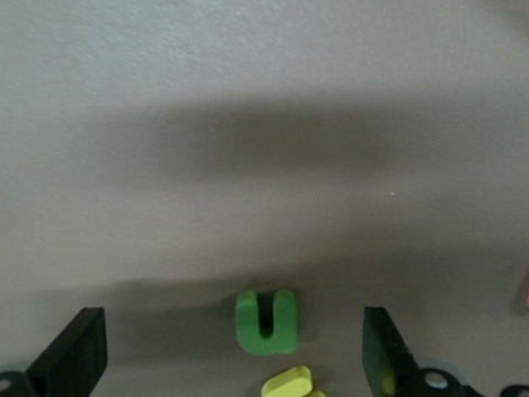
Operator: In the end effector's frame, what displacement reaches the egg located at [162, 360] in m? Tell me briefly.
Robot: This image doesn't seem to have an egg in it.
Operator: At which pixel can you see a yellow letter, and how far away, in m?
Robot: [294, 394], 0.175 metres
